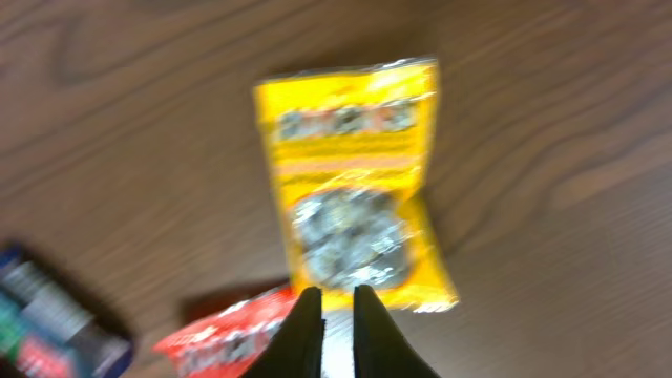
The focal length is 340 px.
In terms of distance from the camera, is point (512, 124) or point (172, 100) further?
point (172, 100)

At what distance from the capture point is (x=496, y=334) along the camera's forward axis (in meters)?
0.25

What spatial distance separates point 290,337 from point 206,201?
21.5cm

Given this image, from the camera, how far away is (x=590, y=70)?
8.66 inches

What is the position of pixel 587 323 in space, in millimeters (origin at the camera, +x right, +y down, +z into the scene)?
(184, 99, 243)

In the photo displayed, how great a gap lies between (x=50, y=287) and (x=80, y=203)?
0.264ft

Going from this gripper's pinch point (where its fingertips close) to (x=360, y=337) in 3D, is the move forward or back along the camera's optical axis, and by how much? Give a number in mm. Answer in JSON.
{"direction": "back", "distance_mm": 26}

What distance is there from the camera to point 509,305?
248 mm

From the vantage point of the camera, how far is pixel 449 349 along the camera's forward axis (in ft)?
0.84

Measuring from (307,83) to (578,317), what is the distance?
0.828 ft

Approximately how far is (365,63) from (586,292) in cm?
22.5

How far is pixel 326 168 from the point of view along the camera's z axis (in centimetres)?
22.0

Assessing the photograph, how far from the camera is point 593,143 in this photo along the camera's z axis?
0.741 ft

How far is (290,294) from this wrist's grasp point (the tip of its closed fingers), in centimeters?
17.6

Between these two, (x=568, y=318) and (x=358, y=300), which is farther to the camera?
(x=568, y=318)

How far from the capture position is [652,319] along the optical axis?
0.781ft

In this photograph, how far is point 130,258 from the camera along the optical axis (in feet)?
0.91

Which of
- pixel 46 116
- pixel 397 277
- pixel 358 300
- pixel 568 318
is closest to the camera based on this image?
pixel 358 300

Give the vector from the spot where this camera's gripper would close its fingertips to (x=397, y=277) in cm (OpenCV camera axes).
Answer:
(4.0, 2.2, 11.8)

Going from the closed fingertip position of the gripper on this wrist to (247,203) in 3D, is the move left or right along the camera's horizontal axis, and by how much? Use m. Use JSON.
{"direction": "left", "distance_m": 0.065}

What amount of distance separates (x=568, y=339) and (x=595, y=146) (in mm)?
140

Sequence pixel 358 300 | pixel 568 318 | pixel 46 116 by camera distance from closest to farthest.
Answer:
pixel 358 300
pixel 568 318
pixel 46 116

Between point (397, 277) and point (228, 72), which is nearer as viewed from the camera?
point (397, 277)

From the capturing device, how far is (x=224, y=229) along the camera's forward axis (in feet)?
0.86

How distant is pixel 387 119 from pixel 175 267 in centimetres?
20.2

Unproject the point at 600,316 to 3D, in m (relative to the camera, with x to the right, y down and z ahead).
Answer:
(0.191, 0.093, 0.242)

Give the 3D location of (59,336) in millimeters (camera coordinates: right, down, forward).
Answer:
(-218, 119, 268)
